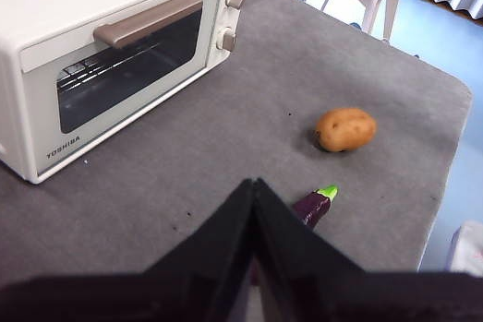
To be level with the beige handle at (119, 34), the gripper must still advance 29.0 cm.
The sideways correction needed to align the end effector with the beige handle at (119, 34) is 12.6 cm to the left.
